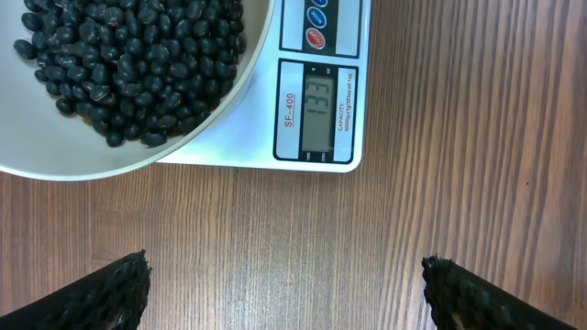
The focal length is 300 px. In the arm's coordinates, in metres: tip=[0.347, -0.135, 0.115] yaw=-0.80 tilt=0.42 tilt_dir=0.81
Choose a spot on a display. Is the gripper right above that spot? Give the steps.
Display: pixel (316, 137)
Where the gripper would land: (296, 205)
Gap right in the picture ≈ 0.013 m
Gap up in the picture ≈ 0.050 m
Picture right, in the arm's axes = (cos(yaw), sin(yaw)) = (cos(-0.80), sin(-0.80)) = (0.697, -0.717)
Picture up, in the arm's axes = (-sin(yaw), cos(yaw)) = (0.717, 0.697)
Move = gap right × picture right + gap up × picture up = 0.013 × (0.697, -0.717) + 0.050 × (0.717, 0.697) = (0.045, 0.026) m
Target = tip + move = (0.347, -0.135) + (0.045, 0.026) = (0.392, -0.109) m
Length of the move = √(0.045² + 0.026²) = 0.052 m
Lined up (within 0.02 m)? 0.052 ≥ 0.02, so no
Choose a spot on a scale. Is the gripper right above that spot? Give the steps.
Scale: pixel (292, 128)
Where the gripper would land: (296, 205)
Gap right in the picture ≈ -0.003 m
Gap up in the picture ≈ 0.056 m
Picture right, in the arm's axes = (cos(yaw), sin(yaw)) = (cos(-0.80), sin(-0.80)) = (0.697, -0.717)
Picture up, in the arm's axes = (-sin(yaw), cos(yaw)) = (0.717, 0.697)
Move = gap right × picture right + gap up × picture up = -0.003 × (0.697, -0.717) + 0.056 × (0.717, 0.697) = (0.038, 0.041) m
Target = tip + move = (0.347, -0.135) + (0.038, 0.041) = (0.385, -0.094) m
Length of the move = √(0.038² + 0.041²) = 0.056 m
Lined up (within 0.02 m)? 0.056 ≥ 0.02, so no
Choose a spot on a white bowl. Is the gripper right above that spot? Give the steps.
White bowl: pixel (53, 149)
Where the gripper would land: (296, 205)
Gap right in the picture ≈ -0.118 m
Gap up in the picture ≈ 0.039 m
Picture right, in the arm's axes = (cos(yaw), sin(yaw)) = (cos(-0.80), sin(-0.80)) = (0.697, -0.717)
Picture up, in the arm's axes = (-sin(yaw), cos(yaw)) = (0.717, 0.697)
Move = gap right × picture right + gap up × picture up = -0.118 × (0.697, -0.717) + 0.039 × (0.717, 0.697) = (-0.054, 0.112) m
Target = tip + move = (0.347, -0.135) + (-0.054, 0.112) = (0.293, -0.023) m
Length of the move = √((-0.054)² + 0.112²) = 0.124 m
Lined up (within 0.02 m)? 0.124 ≥ 0.02, so no
